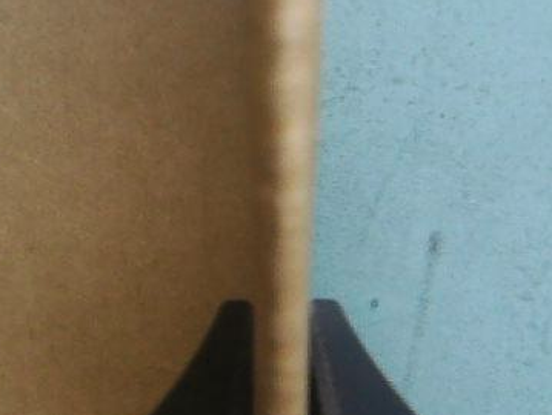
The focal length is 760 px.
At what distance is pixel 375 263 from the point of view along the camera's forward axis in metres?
0.338

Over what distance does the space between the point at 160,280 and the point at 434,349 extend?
196 mm

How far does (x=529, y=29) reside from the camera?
353 millimetres

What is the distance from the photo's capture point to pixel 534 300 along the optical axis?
0.337 meters

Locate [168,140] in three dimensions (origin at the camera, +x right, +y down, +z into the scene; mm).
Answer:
(-23, -14, 160)

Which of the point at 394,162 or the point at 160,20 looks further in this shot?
the point at 394,162

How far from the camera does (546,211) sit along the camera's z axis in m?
0.342

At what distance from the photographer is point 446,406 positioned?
330mm

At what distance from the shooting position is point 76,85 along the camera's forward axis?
158 millimetres

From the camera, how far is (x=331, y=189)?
34.2cm

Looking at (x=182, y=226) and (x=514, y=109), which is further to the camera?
(x=514, y=109)

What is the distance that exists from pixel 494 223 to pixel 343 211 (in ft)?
0.220

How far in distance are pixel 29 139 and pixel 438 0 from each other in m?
0.246

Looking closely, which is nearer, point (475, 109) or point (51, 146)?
point (51, 146)

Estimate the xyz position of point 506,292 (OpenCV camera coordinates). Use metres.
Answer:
(0.101, 0.037, 0.337)

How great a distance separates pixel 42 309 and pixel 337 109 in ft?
0.668

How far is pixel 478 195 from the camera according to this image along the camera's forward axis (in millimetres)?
342

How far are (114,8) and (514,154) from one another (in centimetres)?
23.9

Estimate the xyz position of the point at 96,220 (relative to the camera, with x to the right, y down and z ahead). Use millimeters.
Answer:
(-39, 3, 166)

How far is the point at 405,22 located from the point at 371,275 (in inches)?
4.71

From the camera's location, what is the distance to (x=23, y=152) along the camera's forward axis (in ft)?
0.537
